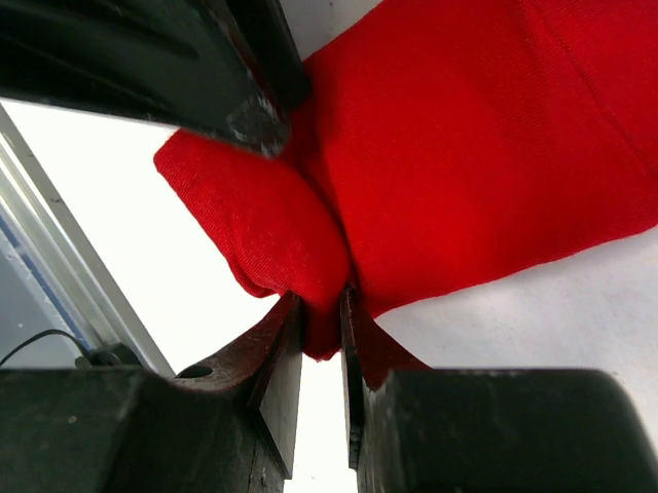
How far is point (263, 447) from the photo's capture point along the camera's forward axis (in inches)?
2.59

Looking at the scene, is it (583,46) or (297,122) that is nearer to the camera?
(583,46)

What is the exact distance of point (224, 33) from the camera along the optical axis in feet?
0.282

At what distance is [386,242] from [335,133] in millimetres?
38

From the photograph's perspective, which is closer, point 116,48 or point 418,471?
point 418,471

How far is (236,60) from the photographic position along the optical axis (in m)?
0.091

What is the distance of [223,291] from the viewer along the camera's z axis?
19.7cm

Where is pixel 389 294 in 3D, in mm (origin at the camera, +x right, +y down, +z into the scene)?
(17, 17, 135)

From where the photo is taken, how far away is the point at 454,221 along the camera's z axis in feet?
0.388

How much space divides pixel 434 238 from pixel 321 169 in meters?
0.042

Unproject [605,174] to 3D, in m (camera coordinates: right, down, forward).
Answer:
(0.068, -0.018, 0.101)

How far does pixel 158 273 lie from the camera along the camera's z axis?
0.217 metres

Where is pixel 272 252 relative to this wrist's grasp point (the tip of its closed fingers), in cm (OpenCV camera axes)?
(-1.5, -1.6, -2.2)

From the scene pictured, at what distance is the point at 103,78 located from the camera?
0.095 meters

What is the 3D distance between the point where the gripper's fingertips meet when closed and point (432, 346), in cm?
4.6

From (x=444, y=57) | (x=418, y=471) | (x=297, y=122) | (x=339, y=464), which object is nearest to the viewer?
(x=418, y=471)

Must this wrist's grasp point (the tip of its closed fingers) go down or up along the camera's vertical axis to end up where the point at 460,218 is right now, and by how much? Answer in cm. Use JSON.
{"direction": "up", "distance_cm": 2.6}

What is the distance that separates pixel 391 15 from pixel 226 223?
0.252 feet

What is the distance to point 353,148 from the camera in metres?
0.124

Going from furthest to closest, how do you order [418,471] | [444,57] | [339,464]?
1. [339,464]
2. [444,57]
3. [418,471]

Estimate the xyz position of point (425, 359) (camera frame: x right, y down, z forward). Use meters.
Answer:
(0.034, 0.045, 0.157)

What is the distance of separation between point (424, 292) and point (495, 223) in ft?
0.105

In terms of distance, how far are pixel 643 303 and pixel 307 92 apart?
0.380 feet

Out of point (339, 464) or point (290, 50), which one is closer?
point (290, 50)

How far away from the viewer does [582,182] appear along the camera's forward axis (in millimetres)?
103

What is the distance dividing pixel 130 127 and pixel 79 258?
113 mm

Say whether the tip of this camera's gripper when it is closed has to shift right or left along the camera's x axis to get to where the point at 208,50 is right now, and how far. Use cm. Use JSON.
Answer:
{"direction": "left", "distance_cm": 2.3}
